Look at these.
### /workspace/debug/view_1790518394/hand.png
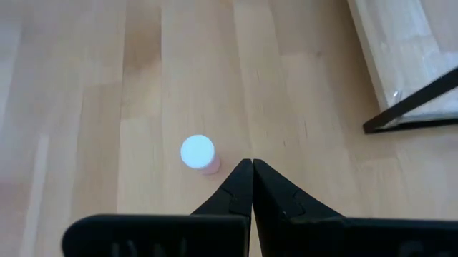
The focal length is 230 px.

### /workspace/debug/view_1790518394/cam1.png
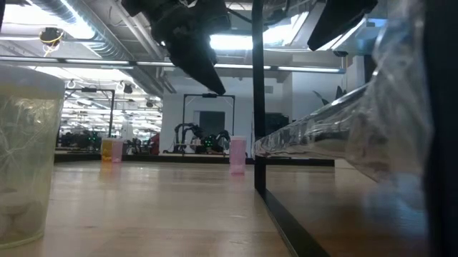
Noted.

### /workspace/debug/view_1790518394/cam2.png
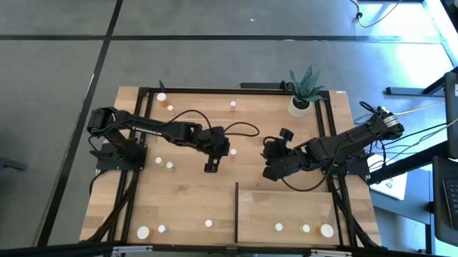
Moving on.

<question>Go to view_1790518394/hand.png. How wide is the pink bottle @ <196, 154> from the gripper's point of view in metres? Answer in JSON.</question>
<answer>{"value_m": 0.028}</answer>
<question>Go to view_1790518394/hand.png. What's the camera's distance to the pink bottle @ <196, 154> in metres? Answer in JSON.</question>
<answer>{"value_m": 0.177}</answer>
